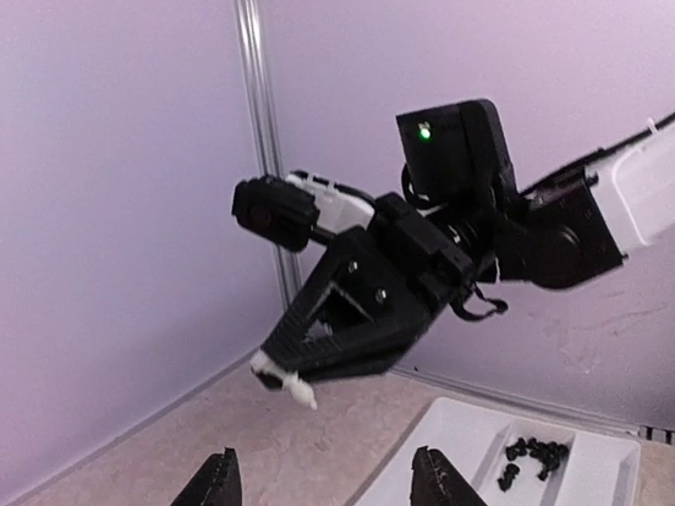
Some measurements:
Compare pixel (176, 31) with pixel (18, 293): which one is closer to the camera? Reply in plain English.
Checking pixel (176, 31) against pixel (18, 293), the one with less depth is pixel (18, 293).
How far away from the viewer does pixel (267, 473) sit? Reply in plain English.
From where the picture was taken, pixel (267, 473) is about 47.0 cm away.
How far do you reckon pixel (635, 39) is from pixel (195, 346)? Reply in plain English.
distance from pixel (635, 39) to pixel (195, 346) is roughly 74.9 cm
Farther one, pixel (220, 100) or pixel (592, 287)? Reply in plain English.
Of pixel (220, 100) and pixel (592, 287), the more remote from the camera is pixel (220, 100).
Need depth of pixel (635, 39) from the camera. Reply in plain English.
From the viewpoint of this photo, pixel (635, 39) is 35.8 cm away.
